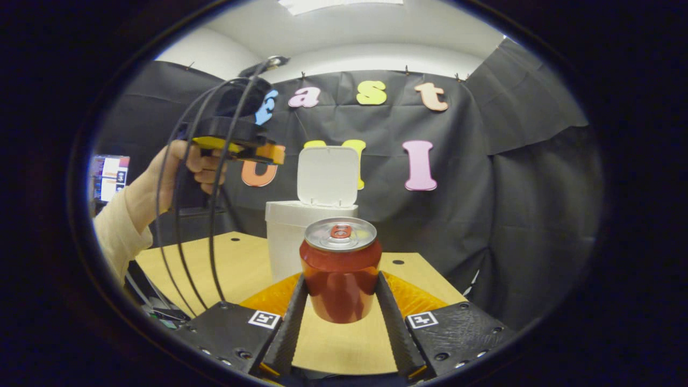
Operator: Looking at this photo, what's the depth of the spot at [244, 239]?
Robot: 83.7cm.
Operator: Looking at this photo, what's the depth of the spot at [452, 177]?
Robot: 75.7cm.
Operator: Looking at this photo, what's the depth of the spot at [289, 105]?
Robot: 98.5cm.
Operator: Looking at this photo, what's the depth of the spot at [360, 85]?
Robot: 90.5cm.
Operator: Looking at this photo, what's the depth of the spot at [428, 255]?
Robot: 78.7cm.
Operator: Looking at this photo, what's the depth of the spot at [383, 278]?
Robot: 12.4cm.
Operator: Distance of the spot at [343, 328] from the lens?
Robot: 28.4cm.
